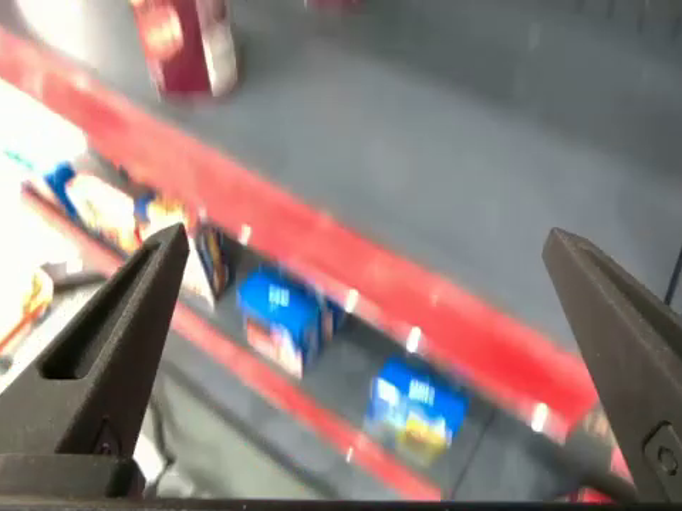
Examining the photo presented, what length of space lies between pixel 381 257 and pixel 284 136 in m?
0.113

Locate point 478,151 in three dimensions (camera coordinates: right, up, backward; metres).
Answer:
(0.093, 0.071, -0.316)

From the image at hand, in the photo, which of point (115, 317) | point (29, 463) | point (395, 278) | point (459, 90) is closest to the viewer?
point (29, 463)

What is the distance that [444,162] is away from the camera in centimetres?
30.9

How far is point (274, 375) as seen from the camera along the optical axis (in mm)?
590

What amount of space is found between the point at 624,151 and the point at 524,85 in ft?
0.286

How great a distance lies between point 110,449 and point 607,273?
0.107 meters

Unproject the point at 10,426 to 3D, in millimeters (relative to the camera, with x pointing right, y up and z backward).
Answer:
(-48, -25, -66)

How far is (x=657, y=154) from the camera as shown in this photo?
31.6cm

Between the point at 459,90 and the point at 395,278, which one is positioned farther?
the point at 459,90

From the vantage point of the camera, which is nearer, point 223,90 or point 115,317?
point 115,317

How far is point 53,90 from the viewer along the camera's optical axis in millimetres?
342

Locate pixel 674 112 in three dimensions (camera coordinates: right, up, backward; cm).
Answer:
(24.3, 10.4, -33.7)

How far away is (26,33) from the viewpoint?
1.226 feet

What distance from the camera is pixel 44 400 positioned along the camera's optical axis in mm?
70

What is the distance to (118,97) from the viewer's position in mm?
328

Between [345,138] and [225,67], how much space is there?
3.83 inches

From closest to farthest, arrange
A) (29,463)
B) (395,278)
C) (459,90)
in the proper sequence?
1. (29,463)
2. (395,278)
3. (459,90)

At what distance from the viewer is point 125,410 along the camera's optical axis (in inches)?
3.34

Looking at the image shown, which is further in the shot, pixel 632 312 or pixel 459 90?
pixel 459 90

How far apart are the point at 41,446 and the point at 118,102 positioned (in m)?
0.317

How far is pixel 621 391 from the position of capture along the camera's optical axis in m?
0.092

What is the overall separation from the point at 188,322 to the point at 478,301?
468 millimetres
